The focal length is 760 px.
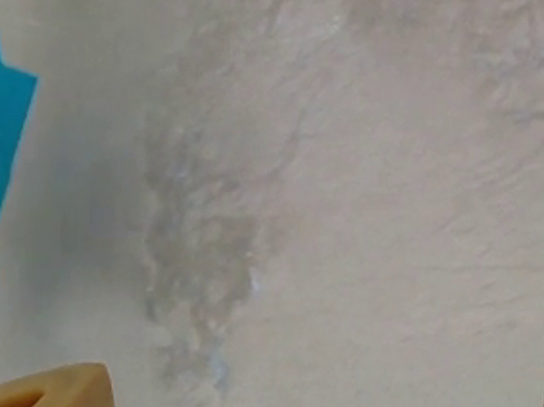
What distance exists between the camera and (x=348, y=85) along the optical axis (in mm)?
306

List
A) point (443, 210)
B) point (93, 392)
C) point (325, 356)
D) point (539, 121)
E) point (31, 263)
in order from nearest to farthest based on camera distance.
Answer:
point (93, 392)
point (539, 121)
point (443, 210)
point (325, 356)
point (31, 263)

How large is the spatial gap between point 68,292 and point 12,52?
0.600 ft

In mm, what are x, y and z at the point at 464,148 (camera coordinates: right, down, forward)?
(69, -20, 266)

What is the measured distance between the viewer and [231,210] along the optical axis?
0.347 m

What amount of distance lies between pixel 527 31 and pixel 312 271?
0.126m

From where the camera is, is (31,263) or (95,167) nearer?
(95,167)

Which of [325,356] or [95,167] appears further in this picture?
[95,167]

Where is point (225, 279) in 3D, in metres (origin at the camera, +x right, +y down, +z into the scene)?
(-0.020, 0.033, 0.345)

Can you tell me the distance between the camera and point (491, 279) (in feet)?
0.837

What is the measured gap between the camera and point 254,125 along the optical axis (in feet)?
1.126

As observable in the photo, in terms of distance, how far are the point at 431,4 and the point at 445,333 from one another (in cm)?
12.2

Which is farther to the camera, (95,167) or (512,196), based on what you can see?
(95,167)

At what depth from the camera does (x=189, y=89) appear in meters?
0.378

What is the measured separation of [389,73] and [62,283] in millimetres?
236

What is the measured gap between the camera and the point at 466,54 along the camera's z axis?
10.60 inches

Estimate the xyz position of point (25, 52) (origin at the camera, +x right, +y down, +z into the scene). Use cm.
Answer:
(-16.1, -10.0, 50.2)

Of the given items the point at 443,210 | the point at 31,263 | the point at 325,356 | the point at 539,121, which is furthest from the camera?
the point at 31,263

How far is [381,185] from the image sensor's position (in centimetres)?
29.0

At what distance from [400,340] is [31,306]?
0.257 meters

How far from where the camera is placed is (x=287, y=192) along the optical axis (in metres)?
0.324

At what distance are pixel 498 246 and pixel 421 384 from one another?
57 millimetres

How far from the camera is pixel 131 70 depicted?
1.362ft
